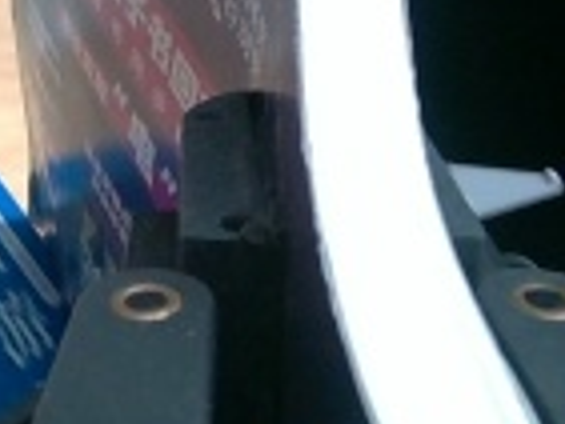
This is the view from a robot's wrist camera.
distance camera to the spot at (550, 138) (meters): 1.219
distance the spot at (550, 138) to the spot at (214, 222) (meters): 1.200
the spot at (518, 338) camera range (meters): 0.072
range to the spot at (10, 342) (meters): 0.299
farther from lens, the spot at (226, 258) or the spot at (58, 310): spot at (58, 310)
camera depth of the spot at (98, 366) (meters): 0.066
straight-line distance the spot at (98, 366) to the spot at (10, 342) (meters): 0.249
